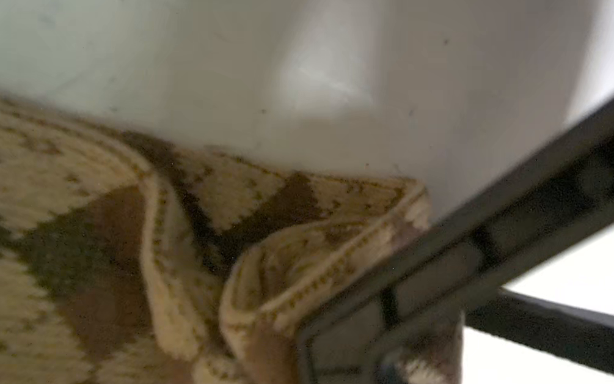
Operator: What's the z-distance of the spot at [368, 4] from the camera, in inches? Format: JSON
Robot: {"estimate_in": 3.6}
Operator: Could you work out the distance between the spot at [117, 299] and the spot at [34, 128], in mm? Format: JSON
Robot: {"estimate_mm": 30}
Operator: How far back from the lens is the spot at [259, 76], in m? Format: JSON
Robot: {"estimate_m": 0.089}
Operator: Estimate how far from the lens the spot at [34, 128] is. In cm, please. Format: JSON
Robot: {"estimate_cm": 7.9}
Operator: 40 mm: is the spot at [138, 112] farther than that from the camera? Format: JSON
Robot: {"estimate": true}
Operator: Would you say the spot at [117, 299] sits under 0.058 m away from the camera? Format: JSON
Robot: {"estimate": false}
